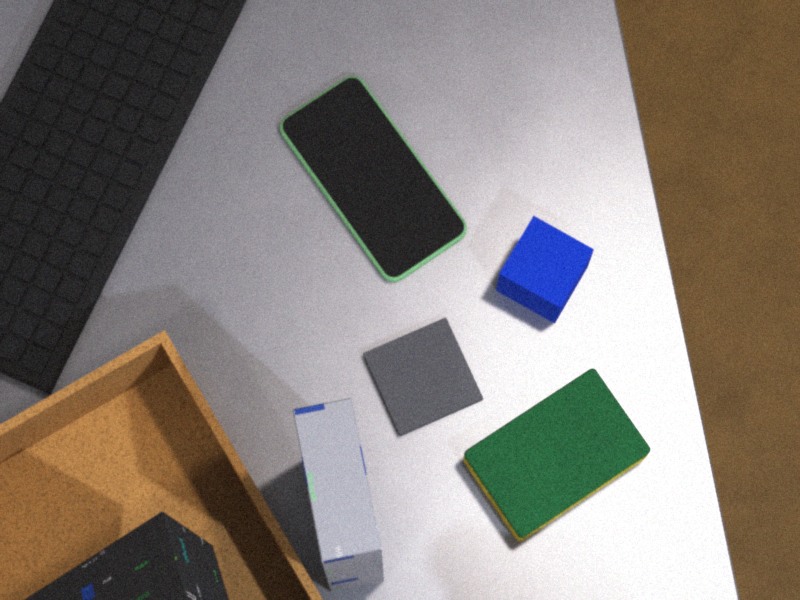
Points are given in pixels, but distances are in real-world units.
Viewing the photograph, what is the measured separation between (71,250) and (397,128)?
256 millimetres

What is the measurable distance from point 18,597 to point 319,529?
0.939 feet

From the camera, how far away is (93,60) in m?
1.528

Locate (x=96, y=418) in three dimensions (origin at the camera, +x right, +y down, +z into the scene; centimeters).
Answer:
(-21.8, 8.5, 147.8)

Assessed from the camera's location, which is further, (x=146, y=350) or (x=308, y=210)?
(x=308, y=210)

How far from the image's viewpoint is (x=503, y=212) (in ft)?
4.979

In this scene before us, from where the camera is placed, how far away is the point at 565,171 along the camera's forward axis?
1.525 metres

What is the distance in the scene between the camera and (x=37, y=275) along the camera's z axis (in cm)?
148.9

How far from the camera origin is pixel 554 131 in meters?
1.533

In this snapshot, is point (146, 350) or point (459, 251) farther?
point (459, 251)

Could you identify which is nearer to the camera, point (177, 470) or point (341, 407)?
point (341, 407)

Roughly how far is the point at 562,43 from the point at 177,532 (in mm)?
490

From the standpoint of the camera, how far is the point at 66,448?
1.472m

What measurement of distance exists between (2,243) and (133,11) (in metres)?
0.201

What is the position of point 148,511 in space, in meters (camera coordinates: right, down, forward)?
(-0.179, 0.150, 1.461)

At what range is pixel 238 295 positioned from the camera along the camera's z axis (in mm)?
1503

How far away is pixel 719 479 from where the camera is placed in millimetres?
2180
